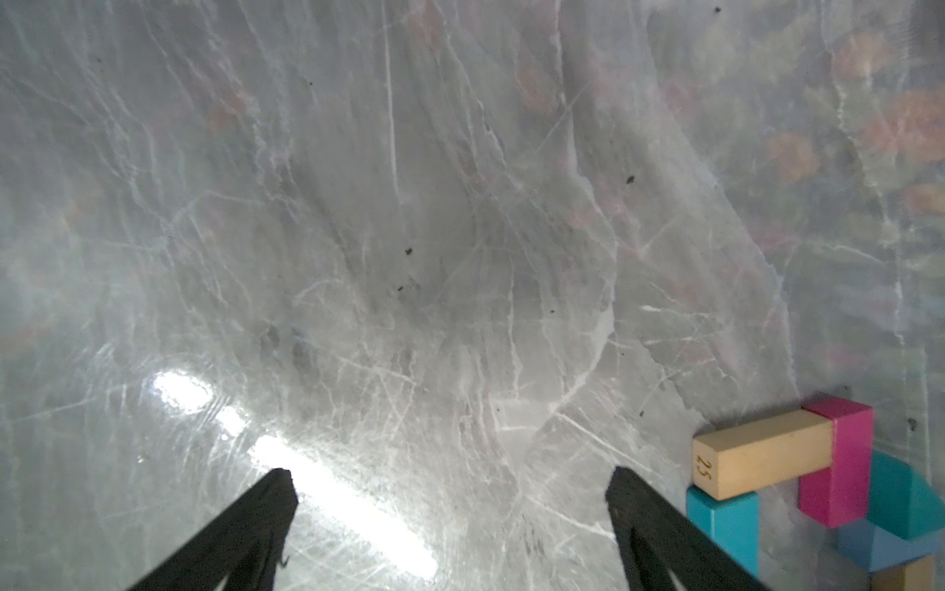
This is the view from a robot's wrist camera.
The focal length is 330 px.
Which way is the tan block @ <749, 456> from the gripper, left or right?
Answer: right
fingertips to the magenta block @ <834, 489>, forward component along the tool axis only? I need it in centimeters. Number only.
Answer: 5.2
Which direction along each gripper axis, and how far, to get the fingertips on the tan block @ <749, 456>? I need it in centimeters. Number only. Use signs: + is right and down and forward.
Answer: (14.4, 5.2, 5.0)
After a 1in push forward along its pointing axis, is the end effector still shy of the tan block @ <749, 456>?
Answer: yes
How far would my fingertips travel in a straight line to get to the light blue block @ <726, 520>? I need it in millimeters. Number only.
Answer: 159
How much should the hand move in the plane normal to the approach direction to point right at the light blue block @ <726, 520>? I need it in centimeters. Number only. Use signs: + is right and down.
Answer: (13.3, 7.9)
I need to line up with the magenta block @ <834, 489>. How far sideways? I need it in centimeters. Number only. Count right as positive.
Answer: 20.2
